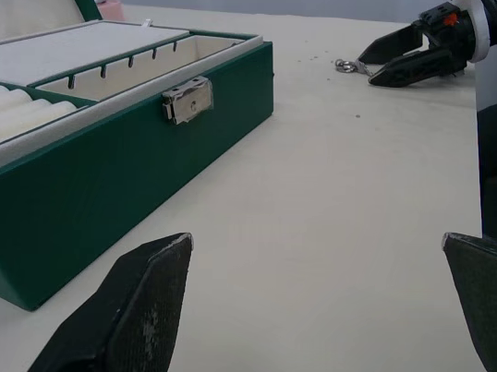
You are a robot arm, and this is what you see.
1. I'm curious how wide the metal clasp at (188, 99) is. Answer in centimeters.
1.8
